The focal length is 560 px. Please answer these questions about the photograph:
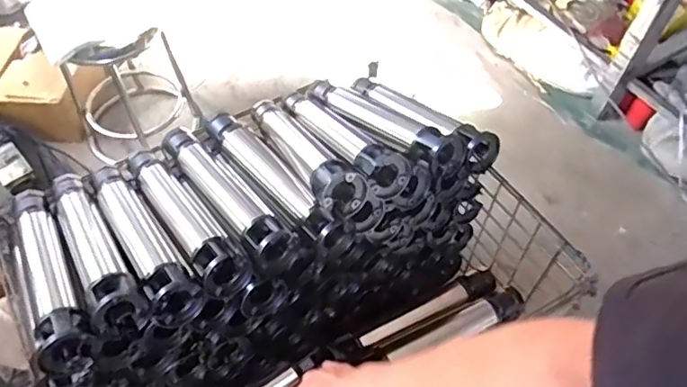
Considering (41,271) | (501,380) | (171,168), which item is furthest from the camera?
(171,168)

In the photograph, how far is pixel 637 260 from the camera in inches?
68.60

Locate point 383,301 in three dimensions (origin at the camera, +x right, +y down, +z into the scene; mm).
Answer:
(82, 220, 1146)

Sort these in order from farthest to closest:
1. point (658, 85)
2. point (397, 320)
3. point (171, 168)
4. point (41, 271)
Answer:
point (658, 85) > point (397, 320) > point (171, 168) > point (41, 271)

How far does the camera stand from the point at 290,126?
1.007 meters

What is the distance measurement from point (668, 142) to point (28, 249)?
192.1cm

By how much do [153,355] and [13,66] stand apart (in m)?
1.451

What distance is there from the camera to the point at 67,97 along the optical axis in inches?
72.28

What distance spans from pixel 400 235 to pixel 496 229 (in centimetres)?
20.1

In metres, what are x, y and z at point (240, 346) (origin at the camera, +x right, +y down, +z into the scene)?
(-0.170, 0.251, 0.924)

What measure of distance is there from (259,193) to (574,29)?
5.600 ft

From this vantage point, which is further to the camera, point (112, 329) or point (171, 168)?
point (171, 168)

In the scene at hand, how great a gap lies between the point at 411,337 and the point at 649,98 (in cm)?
138.7

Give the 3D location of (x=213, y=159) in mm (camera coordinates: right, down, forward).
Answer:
(-228, -59, 982)

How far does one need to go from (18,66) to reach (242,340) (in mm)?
1461

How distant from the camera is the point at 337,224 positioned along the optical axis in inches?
33.40

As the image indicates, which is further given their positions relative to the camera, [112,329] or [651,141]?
[651,141]

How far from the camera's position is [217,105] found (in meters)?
2.113

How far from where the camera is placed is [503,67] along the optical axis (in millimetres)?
2249

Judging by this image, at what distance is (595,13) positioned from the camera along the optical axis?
2224 mm

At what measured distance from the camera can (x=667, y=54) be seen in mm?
2229

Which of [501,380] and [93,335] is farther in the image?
[93,335]

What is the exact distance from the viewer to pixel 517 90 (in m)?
2.189
